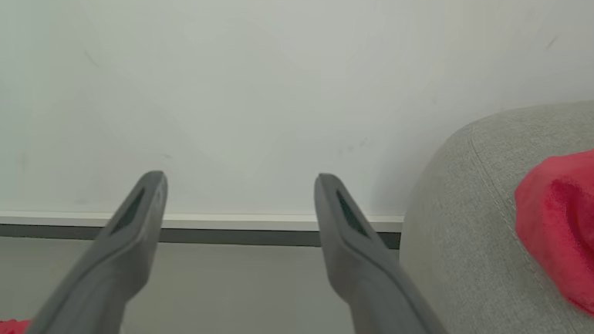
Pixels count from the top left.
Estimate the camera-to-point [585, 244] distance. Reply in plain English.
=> I'd estimate 21.1 cm.
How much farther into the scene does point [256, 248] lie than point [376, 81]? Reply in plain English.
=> 18.3 cm, approximately.
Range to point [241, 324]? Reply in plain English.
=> Maybe 56.9 cm.
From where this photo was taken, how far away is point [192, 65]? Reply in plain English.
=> Point [192, 65] sits about 49.6 cm away.
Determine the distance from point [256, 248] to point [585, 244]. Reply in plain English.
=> approx 53.4 cm
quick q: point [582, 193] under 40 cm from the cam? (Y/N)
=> Y
